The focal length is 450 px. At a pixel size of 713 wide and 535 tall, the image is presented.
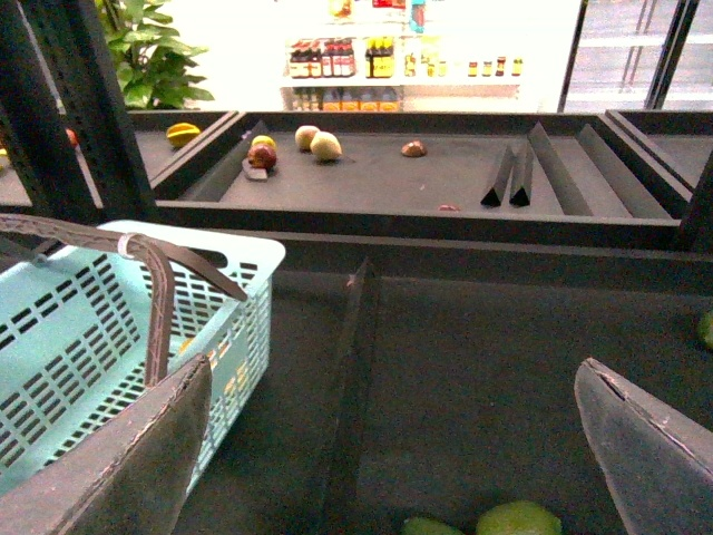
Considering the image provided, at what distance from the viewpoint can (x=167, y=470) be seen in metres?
0.080

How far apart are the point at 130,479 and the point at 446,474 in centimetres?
49.5

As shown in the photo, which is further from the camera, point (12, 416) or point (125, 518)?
point (12, 416)

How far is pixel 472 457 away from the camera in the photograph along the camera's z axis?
52.0cm

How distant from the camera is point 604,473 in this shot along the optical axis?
9.0 cm

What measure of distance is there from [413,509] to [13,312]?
0.483 m

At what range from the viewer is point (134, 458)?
70mm

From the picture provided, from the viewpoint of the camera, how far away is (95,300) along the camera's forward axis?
58.1 centimetres

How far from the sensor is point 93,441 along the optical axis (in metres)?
0.070

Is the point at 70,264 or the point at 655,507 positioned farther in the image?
the point at 70,264

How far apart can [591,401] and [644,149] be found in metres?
1.217

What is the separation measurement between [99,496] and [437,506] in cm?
47.7

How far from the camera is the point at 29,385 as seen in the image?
0.515 m

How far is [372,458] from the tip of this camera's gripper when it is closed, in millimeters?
463

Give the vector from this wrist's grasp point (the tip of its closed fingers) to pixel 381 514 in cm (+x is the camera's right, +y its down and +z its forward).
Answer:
(1.8, 23.2, 36.4)

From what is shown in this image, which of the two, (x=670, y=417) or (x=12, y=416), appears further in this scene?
(x=12, y=416)

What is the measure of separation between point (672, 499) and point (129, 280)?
66.1cm

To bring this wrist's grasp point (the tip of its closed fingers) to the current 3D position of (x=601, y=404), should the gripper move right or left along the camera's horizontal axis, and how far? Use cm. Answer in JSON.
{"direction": "right", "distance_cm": 4.2}

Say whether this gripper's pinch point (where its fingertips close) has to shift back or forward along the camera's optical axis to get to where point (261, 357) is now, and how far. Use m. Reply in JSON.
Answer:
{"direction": "forward", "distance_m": 0.470}

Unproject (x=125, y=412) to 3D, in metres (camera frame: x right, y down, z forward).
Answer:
(-0.040, 0.024, 0.077)

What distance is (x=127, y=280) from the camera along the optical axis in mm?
618

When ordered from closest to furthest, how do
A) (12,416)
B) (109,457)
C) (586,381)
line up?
(109,457) → (586,381) → (12,416)

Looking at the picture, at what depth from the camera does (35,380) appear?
0.516 meters

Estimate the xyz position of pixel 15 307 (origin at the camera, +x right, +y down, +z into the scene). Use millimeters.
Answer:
(-376, 38, 483)

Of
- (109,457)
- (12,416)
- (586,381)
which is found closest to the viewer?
(109,457)

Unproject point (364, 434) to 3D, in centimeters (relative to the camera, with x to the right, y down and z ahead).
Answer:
(1.0, 19.9, 54.7)

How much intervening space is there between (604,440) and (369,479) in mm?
458
